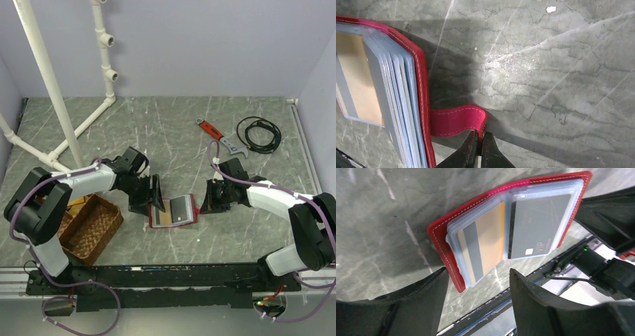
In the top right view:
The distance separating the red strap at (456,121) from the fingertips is 2.3cm.
